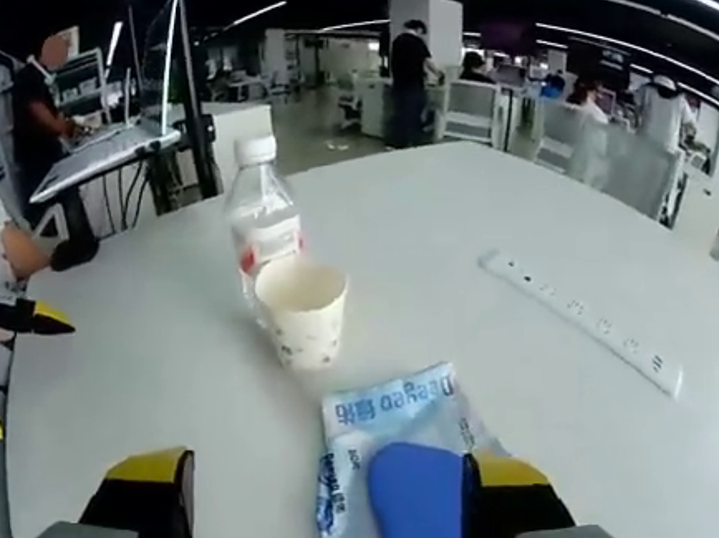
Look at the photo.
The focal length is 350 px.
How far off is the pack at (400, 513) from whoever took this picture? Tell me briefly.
17.1 cm or so.

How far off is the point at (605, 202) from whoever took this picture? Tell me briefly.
68.0 cm or so.

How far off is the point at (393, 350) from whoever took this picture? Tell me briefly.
30.4 cm or so.

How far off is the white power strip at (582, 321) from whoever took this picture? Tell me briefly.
33.5 cm or so.

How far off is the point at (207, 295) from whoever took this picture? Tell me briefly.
36.5 cm or so.

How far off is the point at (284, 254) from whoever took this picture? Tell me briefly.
27.9 cm or so.

